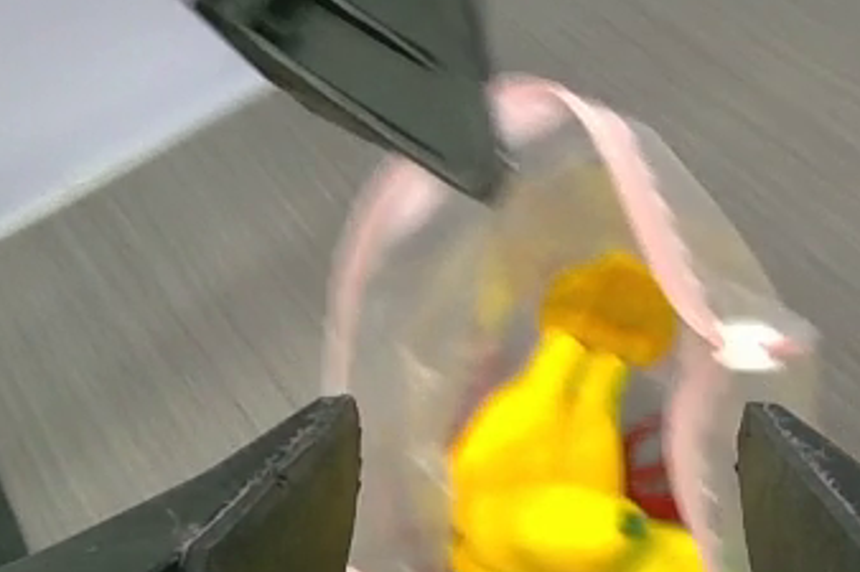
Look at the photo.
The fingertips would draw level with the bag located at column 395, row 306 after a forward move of 9.4 centimeters.
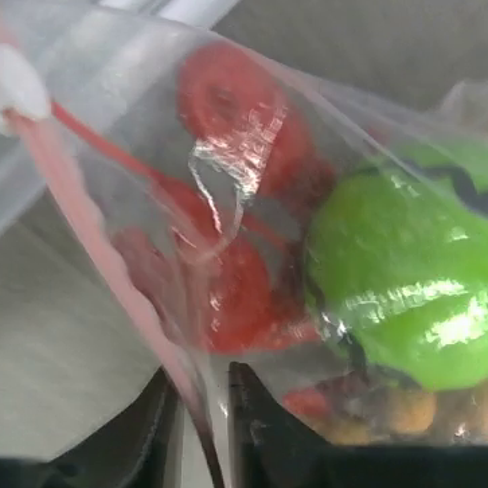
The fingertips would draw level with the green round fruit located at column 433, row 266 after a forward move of 4.0 centimeters.
